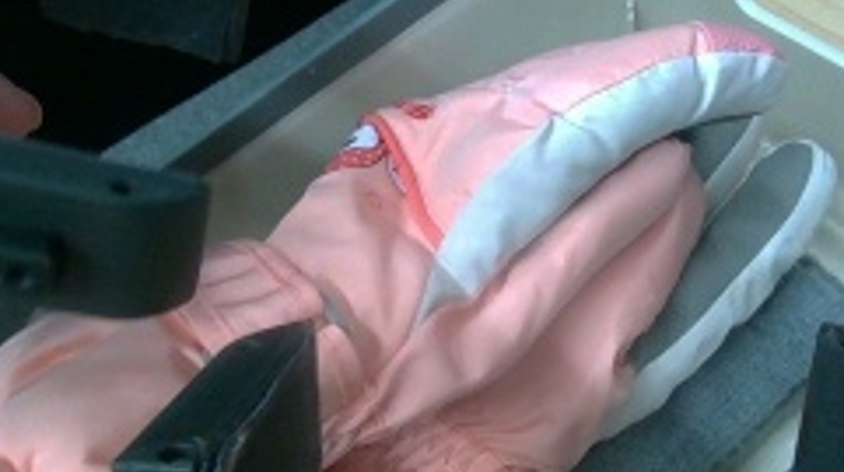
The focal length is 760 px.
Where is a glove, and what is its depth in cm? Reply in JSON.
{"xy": [467, 166], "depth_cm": 16.1}
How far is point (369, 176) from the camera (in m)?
0.16
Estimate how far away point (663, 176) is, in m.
0.17
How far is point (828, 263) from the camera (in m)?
0.25
